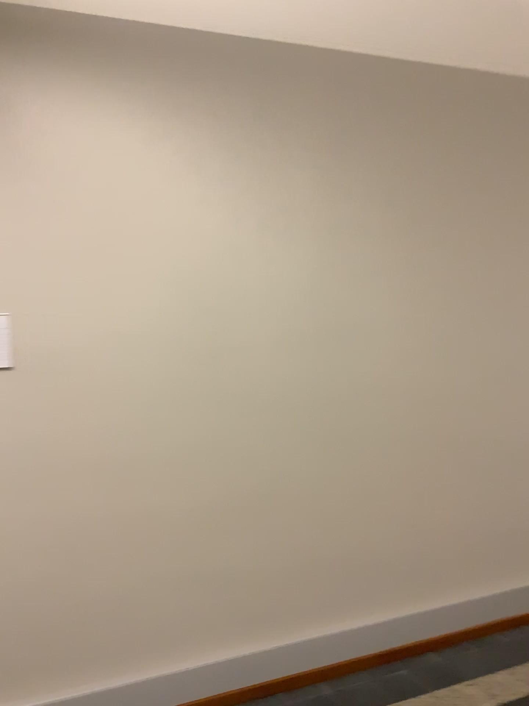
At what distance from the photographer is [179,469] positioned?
257 cm

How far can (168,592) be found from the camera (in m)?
2.54

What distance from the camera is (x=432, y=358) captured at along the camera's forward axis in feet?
10.1

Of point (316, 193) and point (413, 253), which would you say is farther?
point (413, 253)

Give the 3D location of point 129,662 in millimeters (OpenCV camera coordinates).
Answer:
(-563, 1332, 2465)

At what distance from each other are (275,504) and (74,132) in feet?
6.09

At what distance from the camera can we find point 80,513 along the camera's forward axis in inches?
94.8

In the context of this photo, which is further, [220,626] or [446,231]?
[446,231]

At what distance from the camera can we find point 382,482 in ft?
9.64

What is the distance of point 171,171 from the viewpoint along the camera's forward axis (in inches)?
102

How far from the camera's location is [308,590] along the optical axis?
277 centimetres

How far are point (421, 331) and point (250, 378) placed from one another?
3.21 feet

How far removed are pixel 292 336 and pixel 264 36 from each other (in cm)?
143

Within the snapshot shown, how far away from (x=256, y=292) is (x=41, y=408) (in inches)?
41.8

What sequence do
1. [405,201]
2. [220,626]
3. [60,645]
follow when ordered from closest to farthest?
[60,645] → [220,626] → [405,201]

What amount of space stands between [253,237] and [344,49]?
110cm

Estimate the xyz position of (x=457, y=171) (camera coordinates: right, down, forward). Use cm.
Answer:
(105, -94, 318)

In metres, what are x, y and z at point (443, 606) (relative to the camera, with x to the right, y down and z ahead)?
(0.93, 1.34, 3.01)

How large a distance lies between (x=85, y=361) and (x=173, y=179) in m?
0.89

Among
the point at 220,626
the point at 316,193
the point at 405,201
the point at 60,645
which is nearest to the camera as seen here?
the point at 60,645

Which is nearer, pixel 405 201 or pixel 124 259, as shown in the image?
pixel 124 259

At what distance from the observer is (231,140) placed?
8.88ft

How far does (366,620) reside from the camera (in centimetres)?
286
